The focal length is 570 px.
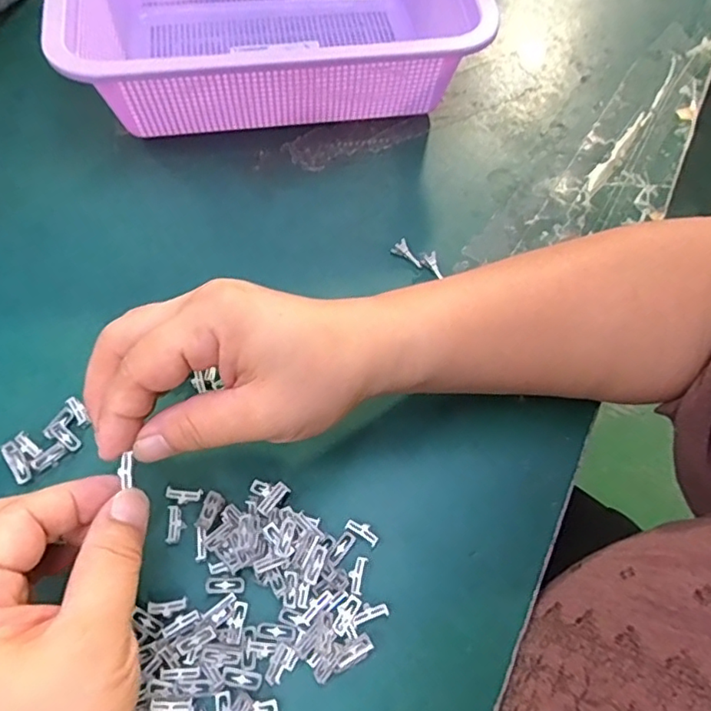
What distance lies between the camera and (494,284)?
25.2 centimetres

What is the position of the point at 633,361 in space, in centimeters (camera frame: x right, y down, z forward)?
(13.0, 0.3, 26.4)

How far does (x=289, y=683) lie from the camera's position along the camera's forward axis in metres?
0.24

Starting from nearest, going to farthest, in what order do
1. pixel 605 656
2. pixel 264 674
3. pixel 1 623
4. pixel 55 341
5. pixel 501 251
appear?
pixel 1 623 < pixel 605 656 < pixel 264 674 < pixel 55 341 < pixel 501 251

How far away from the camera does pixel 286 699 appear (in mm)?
236

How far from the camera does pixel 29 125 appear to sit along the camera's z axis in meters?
0.39

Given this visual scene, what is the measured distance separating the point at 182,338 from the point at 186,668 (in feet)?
0.46

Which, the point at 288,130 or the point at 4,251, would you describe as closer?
the point at 4,251

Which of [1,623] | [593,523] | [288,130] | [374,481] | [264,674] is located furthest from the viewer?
[593,523]

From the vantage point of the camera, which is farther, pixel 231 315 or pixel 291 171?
pixel 291 171

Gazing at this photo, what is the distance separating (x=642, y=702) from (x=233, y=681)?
15.5 centimetres

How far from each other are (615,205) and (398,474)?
0.23 m

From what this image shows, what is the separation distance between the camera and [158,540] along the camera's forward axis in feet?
0.85

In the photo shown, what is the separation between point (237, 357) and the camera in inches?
8.21

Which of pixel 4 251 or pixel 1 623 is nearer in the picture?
pixel 1 623

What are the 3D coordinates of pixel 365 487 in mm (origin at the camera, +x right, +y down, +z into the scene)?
(5, 65, 280)

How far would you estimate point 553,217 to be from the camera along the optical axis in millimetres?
362

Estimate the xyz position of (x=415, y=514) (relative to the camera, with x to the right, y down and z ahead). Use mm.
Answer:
(29, 77, 275)

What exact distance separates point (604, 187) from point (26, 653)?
0.39 m

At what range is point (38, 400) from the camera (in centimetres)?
29.3

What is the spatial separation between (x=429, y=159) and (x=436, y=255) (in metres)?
0.09

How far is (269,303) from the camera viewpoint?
211mm

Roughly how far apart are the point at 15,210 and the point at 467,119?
0.31 meters
